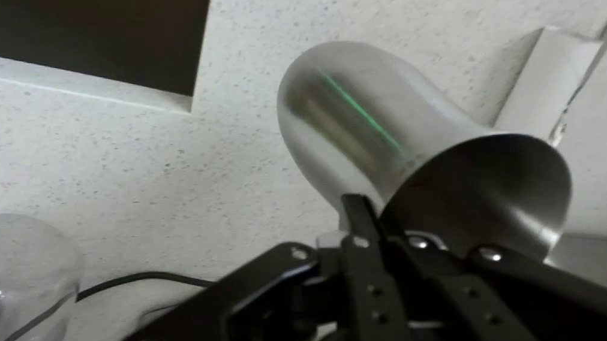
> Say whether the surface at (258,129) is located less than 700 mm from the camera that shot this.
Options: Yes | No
Yes
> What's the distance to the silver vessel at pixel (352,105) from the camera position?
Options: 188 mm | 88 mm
188 mm
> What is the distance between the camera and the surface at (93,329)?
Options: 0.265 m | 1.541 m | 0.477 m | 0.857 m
0.477 m
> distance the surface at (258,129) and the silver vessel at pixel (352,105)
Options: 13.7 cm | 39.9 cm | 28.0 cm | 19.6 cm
19.6 cm
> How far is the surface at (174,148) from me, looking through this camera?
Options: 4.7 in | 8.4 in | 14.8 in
14.8 in
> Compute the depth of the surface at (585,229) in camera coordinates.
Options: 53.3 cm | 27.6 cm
53.3 cm
